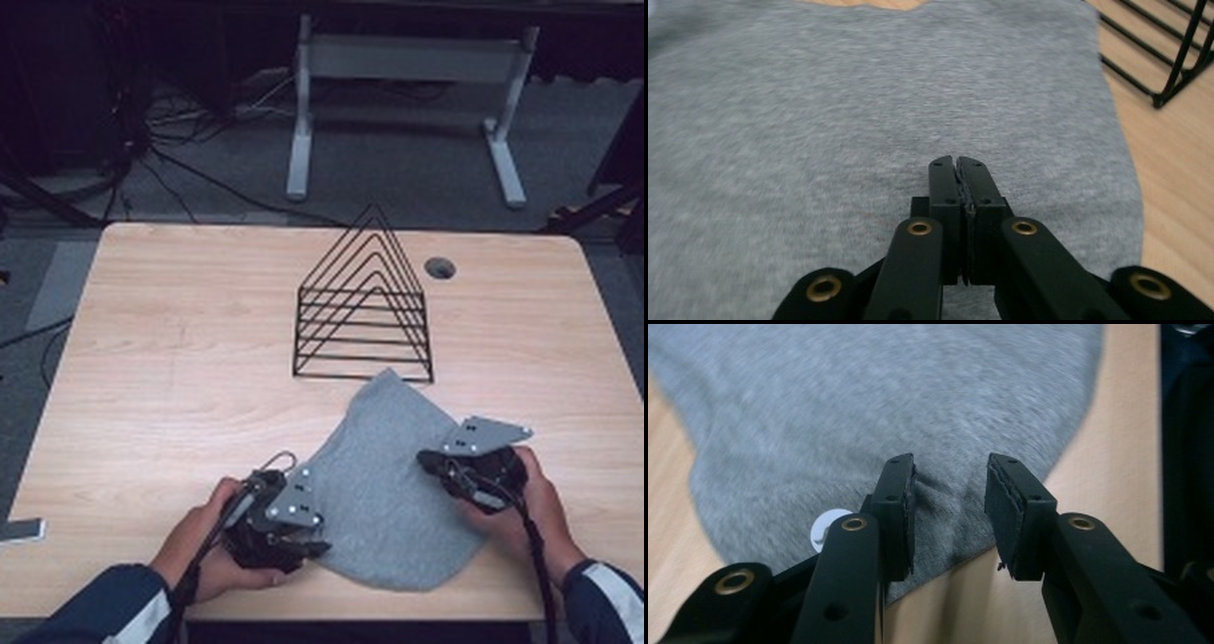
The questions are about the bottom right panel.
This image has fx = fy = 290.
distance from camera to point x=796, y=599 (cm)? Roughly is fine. Its depth is about 7 centimetres.
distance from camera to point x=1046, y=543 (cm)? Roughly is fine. Its depth is about 8 centimetres.
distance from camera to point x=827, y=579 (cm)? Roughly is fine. Its depth is about 6 centimetres.
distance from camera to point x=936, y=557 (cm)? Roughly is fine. Its depth is about 15 centimetres.
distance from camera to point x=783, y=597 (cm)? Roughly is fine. Its depth is about 7 centimetres.
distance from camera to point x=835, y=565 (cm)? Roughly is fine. Its depth is about 6 centimetres.
